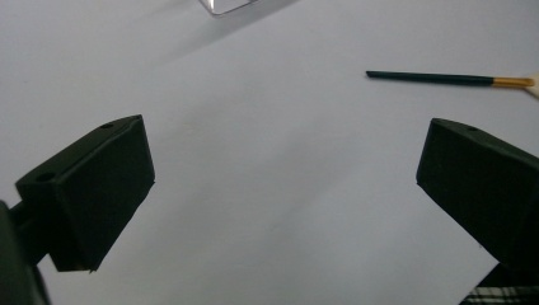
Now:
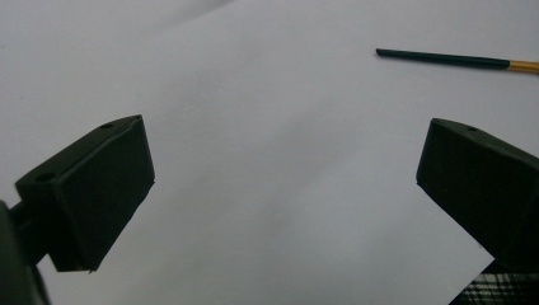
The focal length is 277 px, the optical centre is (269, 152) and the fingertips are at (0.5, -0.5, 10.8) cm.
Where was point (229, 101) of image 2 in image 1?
[229, 123]
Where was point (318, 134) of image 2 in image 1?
[315, 152]
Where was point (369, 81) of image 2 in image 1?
[361, 102]
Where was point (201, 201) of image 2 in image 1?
[201, 216]
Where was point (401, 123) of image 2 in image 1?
[394, 140]
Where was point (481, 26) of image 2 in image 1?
[463, 46]
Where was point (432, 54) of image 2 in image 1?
[418, 73]
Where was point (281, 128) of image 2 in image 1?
[279, 148]
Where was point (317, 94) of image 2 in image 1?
[312, 115]
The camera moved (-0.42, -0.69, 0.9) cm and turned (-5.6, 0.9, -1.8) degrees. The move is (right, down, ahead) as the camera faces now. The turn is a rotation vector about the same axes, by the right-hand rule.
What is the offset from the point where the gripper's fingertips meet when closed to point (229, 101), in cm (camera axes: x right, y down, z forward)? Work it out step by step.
In image 1: (229, 123)
Lens distortion: small
With the camera's turn undone = (229, 123) rotated by (5.6, -0.9, 1.8) degrees = (225, 94)
Shift in y = 94 − 101 = -7 px, too small to triangulate
Depth by eye ≈ 20.1 cm
Right of the camera = (x − centre x) × depth ÷ focal length = (229 − 269) × 20.1 ÷ 277 = -2.9 cm
Down from the camera = (y − centre y) × depth ÷ focal length = (101 − 152) × 20.1 ÷ 277 = -3.7 cm
Offset = (right, down, depth) − fingertips = (-2.9, -3.7, 20.1) − (0.5, -0.5, 10.8) = (-3.4, -3.2, 9.3) cm
Would the fingertips close on that exact spot? no
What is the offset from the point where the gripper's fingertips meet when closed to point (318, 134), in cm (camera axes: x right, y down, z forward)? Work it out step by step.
In image 1: (315, 152)
Lens distortion: small
With the camera's turn undone = (315, 152) rotated by (5.6, -0.9, 1.8) degrees = (311, 126)
Shift in y = 126 − 134 = -8 px, too small to triangulate
Depth by eye ≈ 19.7 cm
Right of the camera = (x − centre x) × depth ÷ focal length = (318 − 269) × 19.7 ÷ 277 = 3.5 cm
Down from the camera = (y − centre y) × depth ÷ focal length = (134 − 152) × 19.7 ÷ 277 = -1.3 cm
Offset = (right, down, depth) − fingertips = (3.5, -1.3, 19.7) − (0.5, -0.5, 10.8) = (3.0, -0.8, 8.9) cm
Would the fingertips close on that exact spot? no
